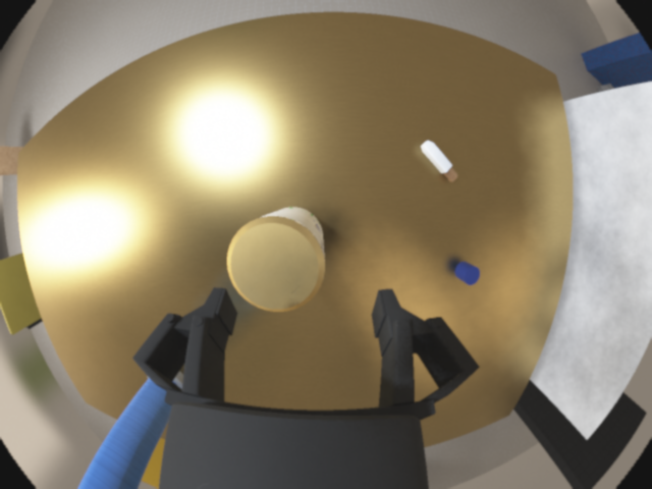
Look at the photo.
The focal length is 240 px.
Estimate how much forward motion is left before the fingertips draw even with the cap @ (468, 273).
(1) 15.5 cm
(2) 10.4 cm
2
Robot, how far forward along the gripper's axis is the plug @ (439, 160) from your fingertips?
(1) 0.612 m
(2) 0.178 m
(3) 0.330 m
2
